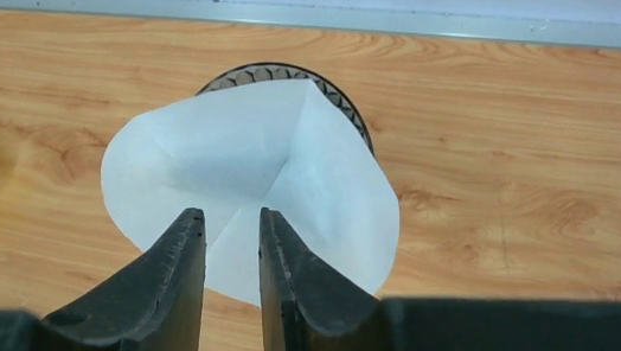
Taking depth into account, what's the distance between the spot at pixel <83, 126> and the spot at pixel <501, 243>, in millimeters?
381 millimeters.
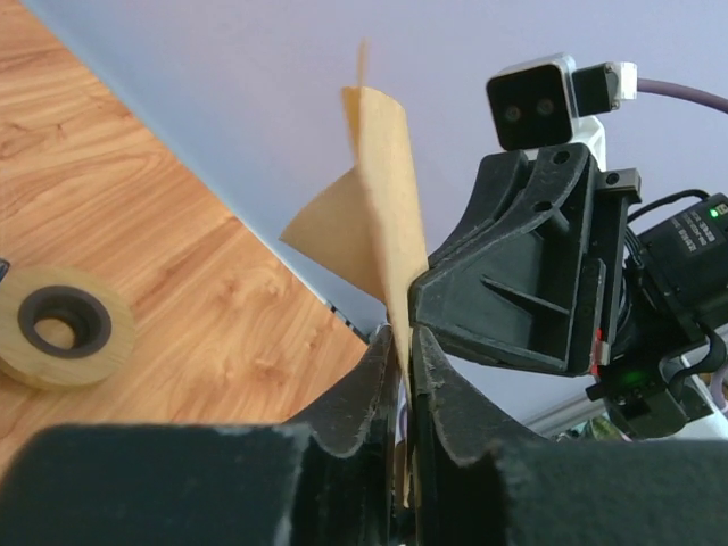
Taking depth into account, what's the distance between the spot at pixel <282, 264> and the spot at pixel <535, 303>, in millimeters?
492 millimeters.
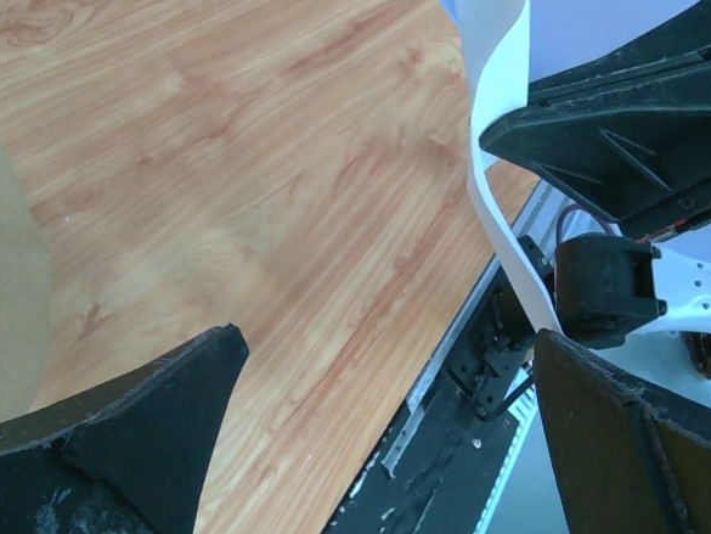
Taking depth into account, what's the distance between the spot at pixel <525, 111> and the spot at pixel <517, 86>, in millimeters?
14 millimeters.
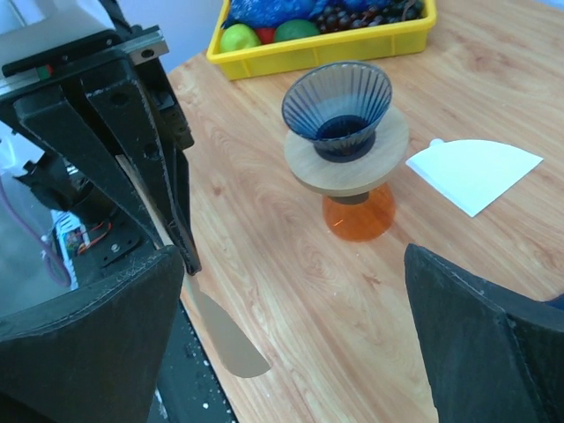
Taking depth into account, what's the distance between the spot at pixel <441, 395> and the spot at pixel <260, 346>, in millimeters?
335 millimeters.
